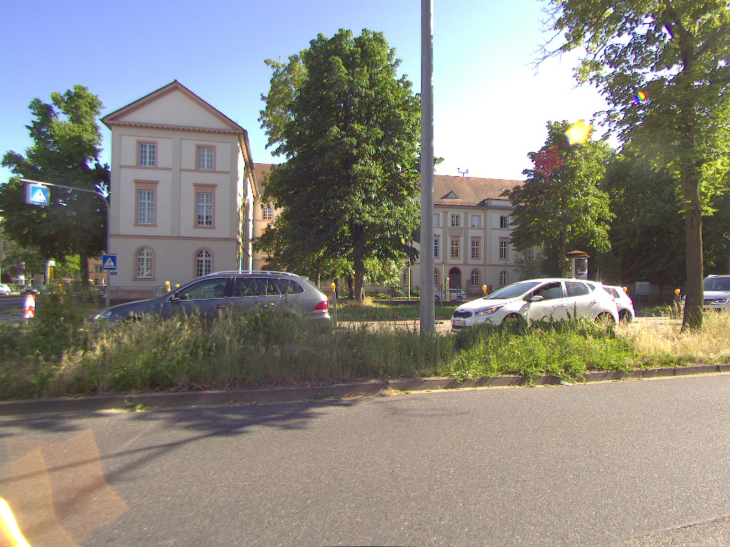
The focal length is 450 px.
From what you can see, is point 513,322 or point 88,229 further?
point 88,229

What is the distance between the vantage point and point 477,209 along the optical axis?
64253mm

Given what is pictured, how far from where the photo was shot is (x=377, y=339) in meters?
6.70

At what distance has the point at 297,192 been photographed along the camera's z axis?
2936 centimetres

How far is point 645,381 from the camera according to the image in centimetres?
666

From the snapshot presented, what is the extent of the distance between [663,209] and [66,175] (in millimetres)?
44074

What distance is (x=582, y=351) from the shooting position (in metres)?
7.27

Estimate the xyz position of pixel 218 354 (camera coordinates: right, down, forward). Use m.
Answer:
(-1.97, 1.05, 6.08)

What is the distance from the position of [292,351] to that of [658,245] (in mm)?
42292

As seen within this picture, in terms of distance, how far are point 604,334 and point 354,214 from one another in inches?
864

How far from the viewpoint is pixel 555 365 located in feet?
22.1

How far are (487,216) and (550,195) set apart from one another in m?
36.4

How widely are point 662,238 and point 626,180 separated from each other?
19.0ft

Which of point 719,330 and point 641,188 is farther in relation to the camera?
point 641,188

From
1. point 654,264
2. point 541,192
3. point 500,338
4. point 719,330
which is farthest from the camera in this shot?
point 654,264

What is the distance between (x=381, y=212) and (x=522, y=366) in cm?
1797

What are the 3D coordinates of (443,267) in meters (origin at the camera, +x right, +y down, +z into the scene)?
(11.14, -0.84, 63.17)

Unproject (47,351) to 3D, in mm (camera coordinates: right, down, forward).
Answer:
(-3790, 895, 5414)

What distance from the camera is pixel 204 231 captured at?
33.7 metres

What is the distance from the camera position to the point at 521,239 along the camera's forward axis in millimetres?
29154

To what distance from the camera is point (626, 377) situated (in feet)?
22.7

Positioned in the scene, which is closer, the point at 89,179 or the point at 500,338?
the point at 500,338

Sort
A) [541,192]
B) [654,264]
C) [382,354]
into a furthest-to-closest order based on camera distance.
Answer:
[654,264]
[541,192]
[382,354]
